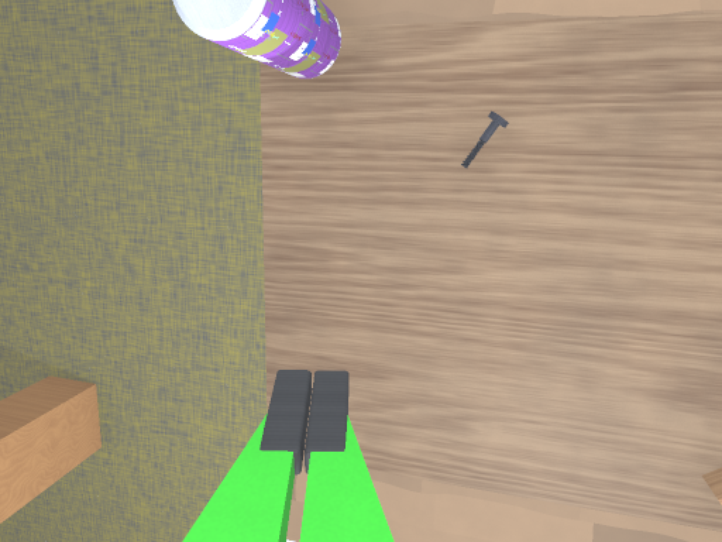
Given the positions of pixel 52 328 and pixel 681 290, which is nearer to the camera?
pixel 681 290

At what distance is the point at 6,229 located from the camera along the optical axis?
4.687 ft

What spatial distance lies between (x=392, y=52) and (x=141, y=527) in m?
1.704

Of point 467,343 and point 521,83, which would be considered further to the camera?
point 467,343

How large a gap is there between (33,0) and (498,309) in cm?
146.7

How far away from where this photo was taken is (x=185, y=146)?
1237mm

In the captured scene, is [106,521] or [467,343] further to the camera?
[106,521]

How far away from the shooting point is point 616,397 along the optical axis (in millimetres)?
367

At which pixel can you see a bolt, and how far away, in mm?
(485,136), 339 mm

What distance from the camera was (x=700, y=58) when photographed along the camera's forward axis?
0.309 metres

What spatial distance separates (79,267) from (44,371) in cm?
38.3

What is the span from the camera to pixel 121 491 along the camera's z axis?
5.073ft

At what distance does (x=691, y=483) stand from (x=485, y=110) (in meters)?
0.315

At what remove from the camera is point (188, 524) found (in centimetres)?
151.0

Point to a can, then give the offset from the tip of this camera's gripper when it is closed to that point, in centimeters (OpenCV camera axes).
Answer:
(270, 31), offset (-3.6, -15.2, 13.9)

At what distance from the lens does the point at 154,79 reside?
3.996 ft

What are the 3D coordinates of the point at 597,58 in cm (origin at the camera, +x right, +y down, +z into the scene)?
(15.4, -13.9, 32.2)

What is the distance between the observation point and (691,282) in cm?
33.8

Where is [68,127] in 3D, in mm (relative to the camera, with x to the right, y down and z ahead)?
(-776, -379, 1306)
